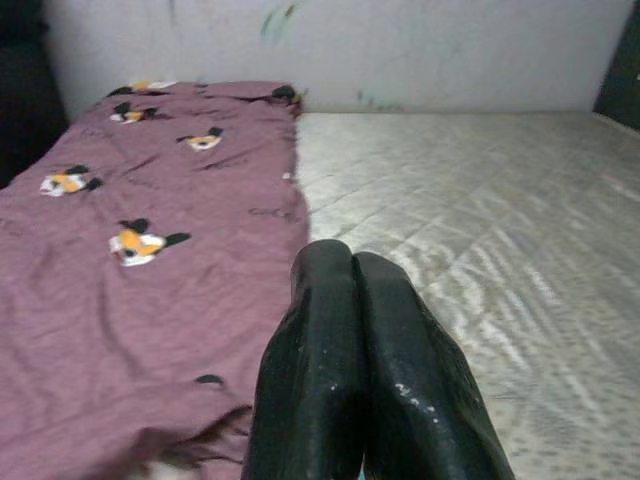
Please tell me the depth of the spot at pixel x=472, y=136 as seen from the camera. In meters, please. 1.256 meters.
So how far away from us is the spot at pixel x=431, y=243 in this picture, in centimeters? 75.1 centimeters.
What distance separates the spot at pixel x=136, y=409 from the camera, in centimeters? 35.6 centimeters.
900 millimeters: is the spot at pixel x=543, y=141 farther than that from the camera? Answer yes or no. Yes.
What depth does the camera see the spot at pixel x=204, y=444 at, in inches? 14.6 inches.
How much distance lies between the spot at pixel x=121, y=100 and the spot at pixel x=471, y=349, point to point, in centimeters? 121.8 centimeters.
